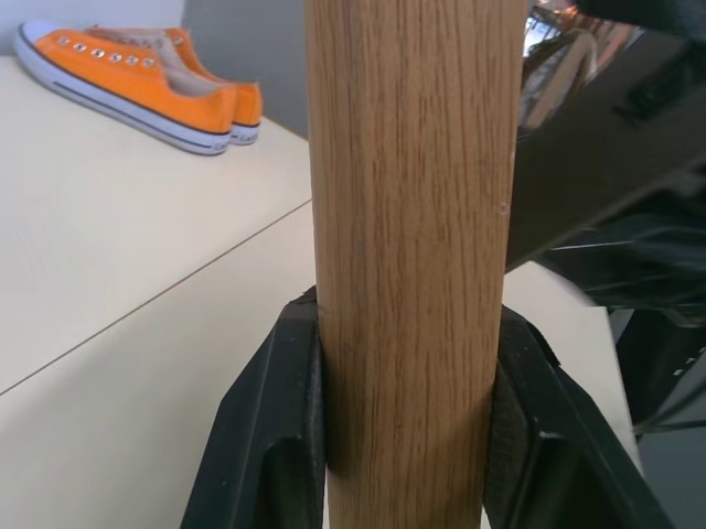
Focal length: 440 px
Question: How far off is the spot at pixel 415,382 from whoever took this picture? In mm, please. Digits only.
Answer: 69

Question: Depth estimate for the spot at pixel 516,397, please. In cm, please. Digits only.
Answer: 6.4

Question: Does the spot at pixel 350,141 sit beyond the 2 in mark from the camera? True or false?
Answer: True

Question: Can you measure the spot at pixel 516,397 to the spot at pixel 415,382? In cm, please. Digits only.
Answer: 1.5

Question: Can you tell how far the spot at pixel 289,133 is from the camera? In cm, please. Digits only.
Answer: 58.5

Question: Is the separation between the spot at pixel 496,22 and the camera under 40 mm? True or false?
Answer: False

